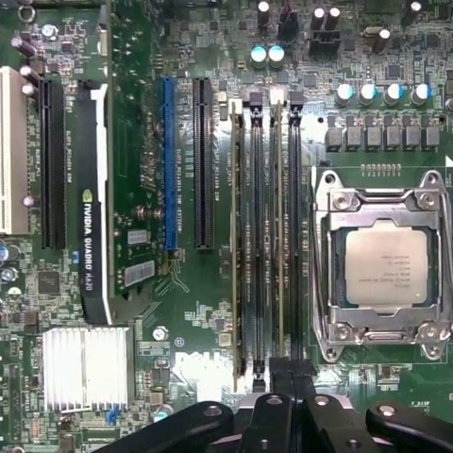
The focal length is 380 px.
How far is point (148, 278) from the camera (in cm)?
16.8
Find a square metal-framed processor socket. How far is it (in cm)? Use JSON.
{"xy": [387, 264], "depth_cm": 19.6}
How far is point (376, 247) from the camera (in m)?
0.196
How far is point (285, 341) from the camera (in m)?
0.201
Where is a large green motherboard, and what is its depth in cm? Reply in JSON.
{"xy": [156, 150], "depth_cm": 17.9}
